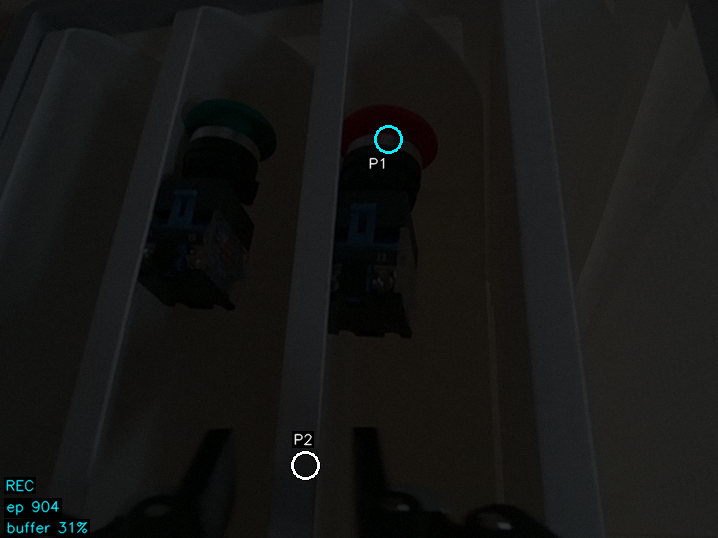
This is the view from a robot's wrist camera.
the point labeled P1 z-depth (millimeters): 201
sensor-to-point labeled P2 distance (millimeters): 150
